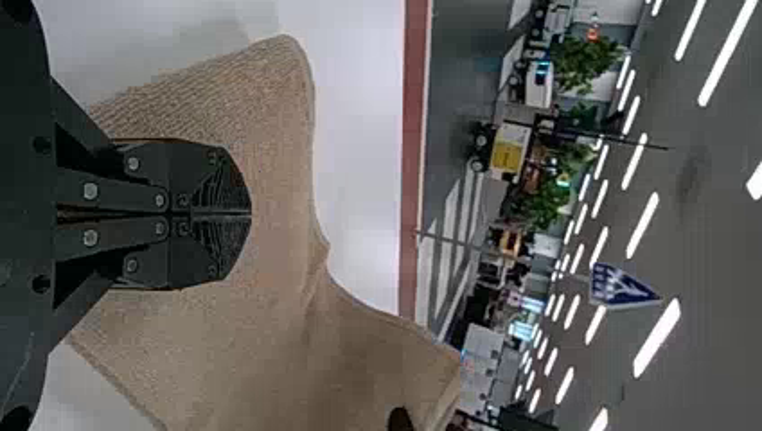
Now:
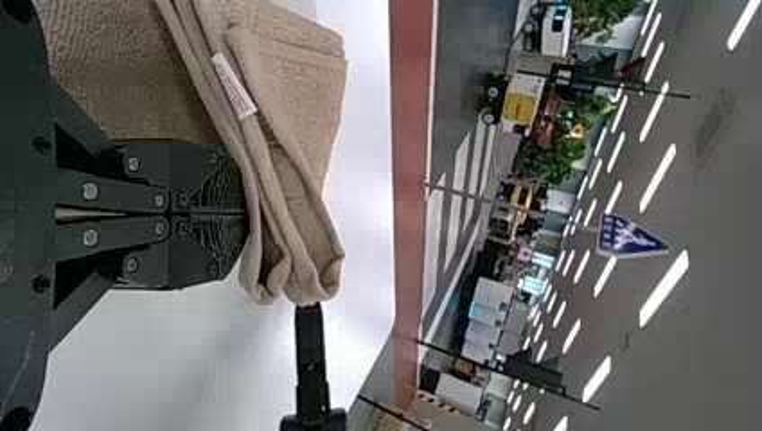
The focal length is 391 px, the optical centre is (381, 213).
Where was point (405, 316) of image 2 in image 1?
hidden
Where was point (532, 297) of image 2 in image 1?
[523, 343]
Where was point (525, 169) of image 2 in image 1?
[512, 214]
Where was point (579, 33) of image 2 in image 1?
[561, 86]
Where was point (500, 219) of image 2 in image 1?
[489, 264]
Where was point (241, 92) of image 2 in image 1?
moved
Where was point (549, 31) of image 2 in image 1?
[532, 84]
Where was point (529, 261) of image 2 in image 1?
[519, 306]
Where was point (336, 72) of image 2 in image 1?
moved
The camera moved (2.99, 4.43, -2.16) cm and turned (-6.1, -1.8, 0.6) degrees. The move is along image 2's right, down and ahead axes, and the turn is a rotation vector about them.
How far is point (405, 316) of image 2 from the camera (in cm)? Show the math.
Same point in image 1: hidden, so can't triangulate
Depth by eye: about 438.9 cm
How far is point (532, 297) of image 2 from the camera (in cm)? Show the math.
Same point in image 1: (523, 343)
Lens distortion: small
With the camera's turn undone = (523, 343) rotated by (6.1, 1.8, -0.6) degrees = (534, 298)
Disparity in x = 534 - 532 = 2 px, too small to triangulate
Depth by eye: about 825.1 cm
